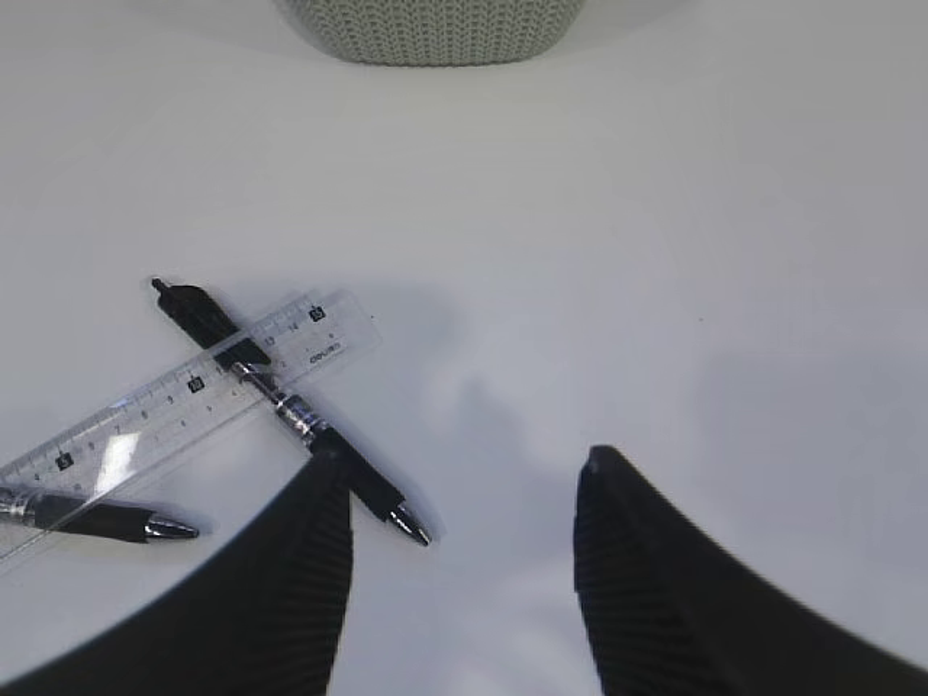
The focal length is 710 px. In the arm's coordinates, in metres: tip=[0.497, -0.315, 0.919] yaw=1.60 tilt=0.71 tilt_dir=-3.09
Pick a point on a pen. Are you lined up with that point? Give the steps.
Pen: pixel (289, 412)
Spot straight below the gripper: (460, 502)
Error right in the picture ~ -0.061 m
Error up in the picture ~ 0.032 m
Picture right, in the arm's axes = (cos(yaw), sin(yaw)) = (cos(1.60), sin(1.60)) = (-0.029, 1.000)
Picture up, in the arm's axes = (-sin(yaw), cos(yaw)) = (-1.000, -0.029)
Move = error right * picture right + error up * picture up = -0.061 * (-0.029, 1.000) + 0.032 * (-1.000, -0.029) = (-0.030, -0.062) m
Target = tip + move = (0.497, -0.315) + (-0.030, -0.062) = (0.467, -0.377) m
Distance to move = sqrt((-0.030)**2 + (-0.062)**2) = 0.069 m
Lined up (within 0.02 m)? 0.069 >= 0.02, so no
